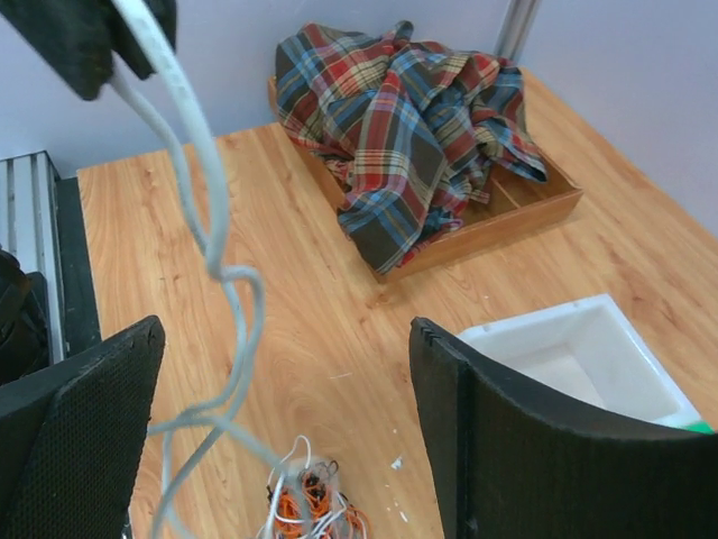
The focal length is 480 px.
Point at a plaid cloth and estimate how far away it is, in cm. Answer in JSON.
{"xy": [398, 107], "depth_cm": 47.0}
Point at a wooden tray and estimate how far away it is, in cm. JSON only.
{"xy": [530, 204], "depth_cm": 53.4}
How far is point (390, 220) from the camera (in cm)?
45.1
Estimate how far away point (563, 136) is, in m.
0.680
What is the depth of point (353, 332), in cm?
49.6
